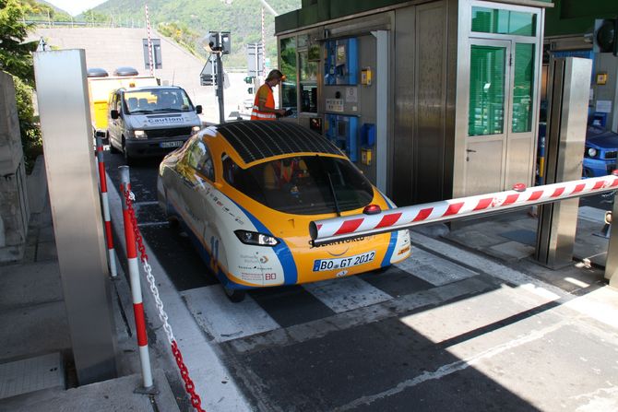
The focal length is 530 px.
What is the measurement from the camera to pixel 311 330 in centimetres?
473

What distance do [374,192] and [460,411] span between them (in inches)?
106

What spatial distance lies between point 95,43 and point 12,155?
4038 cm

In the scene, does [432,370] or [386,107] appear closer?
[432,370]

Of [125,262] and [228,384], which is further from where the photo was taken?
[125,262]

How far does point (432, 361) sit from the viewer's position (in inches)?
166

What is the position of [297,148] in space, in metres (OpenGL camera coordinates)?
(-0.13, 0.63, -5.85)

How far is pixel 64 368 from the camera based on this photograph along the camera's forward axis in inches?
155

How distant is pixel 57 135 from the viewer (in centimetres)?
329

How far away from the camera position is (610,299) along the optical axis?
5352 millimetres

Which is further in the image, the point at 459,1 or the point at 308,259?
the point at 459,1

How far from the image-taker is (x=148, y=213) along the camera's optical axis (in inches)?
344

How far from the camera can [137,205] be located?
9.30 m

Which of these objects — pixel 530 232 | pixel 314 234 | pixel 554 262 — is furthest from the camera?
pixel 530 232

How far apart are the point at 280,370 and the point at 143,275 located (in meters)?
2.72

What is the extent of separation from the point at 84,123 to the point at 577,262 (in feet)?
18.4

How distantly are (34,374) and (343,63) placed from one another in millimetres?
6837

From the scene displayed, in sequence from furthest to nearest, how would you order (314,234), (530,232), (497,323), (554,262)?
1. (530,232)
2. (554,262)
3. (497,323)
4. (314,234)

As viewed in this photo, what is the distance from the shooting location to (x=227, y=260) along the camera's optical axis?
194 inches

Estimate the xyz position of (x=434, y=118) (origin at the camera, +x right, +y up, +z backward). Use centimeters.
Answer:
(183, 127, -773)

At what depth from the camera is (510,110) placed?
26.3 ft

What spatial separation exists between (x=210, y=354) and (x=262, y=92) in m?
6.66

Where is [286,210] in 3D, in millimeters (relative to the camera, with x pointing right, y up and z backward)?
(-219, -45, -5156)
